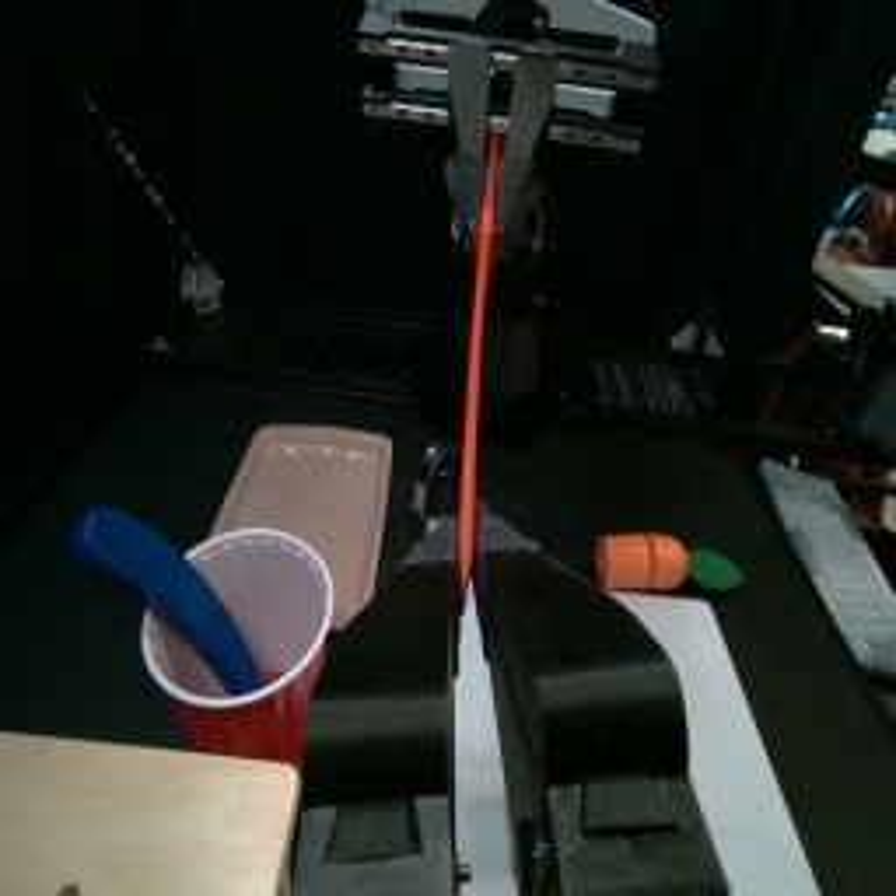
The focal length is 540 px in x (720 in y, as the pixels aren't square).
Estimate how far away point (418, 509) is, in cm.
53.1
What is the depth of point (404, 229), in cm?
84.6
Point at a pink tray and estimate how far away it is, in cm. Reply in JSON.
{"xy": [323, 488], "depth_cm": 57.6}
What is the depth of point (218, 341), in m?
0.818
